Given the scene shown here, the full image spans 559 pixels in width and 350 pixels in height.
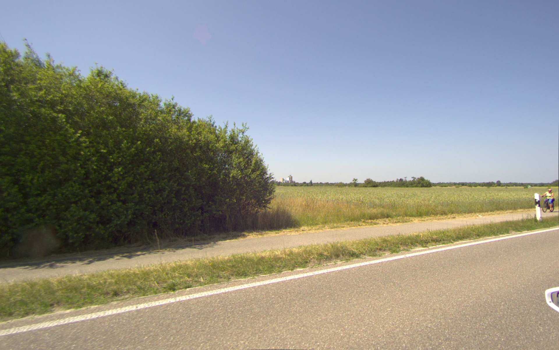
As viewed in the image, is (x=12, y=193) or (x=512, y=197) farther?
(x=512, y=197)

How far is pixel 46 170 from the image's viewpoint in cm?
773

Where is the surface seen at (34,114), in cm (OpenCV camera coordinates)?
(-674, -164, 781)

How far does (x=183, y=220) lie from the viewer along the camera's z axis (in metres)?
10.4

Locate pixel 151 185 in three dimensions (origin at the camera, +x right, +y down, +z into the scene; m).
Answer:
(-4.16, 0.24, 9.14)

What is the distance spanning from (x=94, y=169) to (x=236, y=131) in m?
6.04

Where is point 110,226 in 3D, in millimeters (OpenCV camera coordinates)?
(-5046, 1392, 8471)

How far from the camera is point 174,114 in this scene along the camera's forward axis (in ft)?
36.3

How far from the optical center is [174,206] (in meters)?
9.97

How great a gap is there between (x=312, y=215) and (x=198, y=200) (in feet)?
18.7

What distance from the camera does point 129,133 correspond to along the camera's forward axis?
8.85 m

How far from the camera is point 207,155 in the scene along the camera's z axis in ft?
36.6

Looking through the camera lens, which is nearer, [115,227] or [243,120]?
[115,227]

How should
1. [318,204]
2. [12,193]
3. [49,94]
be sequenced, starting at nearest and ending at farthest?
[12,193], [49,94], [318,204]

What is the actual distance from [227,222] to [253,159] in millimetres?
2769

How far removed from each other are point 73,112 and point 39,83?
1.23m

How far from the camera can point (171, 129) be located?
379 inches

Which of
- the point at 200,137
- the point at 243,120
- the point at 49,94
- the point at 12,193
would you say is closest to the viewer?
the point at 12,193

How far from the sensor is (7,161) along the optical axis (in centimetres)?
721

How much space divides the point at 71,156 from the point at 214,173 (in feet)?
15.0

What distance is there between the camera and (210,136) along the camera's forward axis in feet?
36.7

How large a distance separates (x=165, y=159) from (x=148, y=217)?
201 cm
